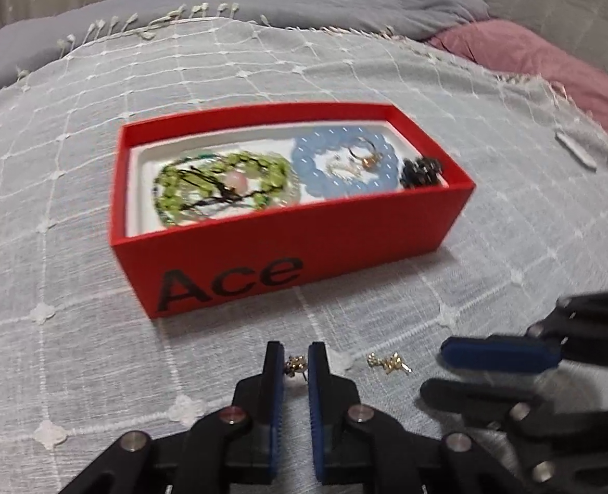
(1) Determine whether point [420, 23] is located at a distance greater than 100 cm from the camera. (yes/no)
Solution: No.
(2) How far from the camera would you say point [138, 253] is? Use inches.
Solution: 4.2 in.
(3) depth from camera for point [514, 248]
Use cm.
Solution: 20.9 cm.
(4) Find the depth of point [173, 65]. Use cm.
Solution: 37.3 cm.
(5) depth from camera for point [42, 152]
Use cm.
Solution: 22.5 cm.
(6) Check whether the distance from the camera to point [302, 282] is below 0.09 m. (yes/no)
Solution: No.
